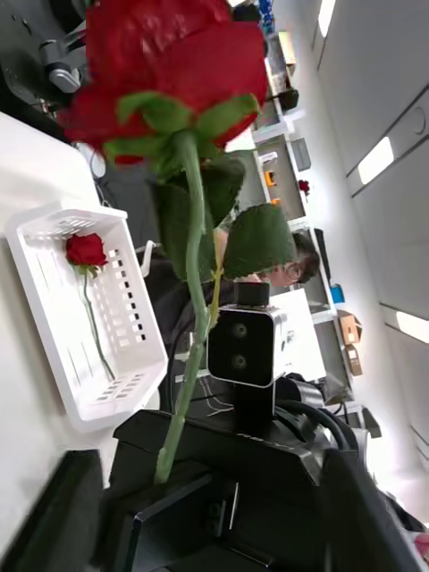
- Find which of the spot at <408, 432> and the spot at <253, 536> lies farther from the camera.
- The spot at <408, 432>
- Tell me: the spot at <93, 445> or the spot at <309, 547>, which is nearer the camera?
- The spot at <309, 547>
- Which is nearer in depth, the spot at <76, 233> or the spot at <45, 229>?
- The spot at <45, 229>
